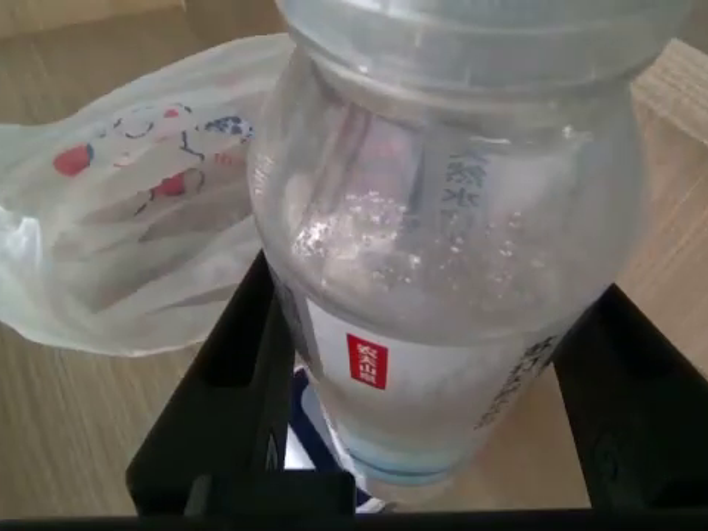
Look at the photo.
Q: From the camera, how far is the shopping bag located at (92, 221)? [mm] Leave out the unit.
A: 392
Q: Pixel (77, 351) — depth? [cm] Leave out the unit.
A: 36.2
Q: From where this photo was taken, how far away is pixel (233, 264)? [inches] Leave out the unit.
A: 15.9
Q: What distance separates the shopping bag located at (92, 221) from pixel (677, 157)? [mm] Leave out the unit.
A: 450
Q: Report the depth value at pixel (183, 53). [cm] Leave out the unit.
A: 61.1
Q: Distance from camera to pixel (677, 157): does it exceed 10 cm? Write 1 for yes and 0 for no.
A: 1
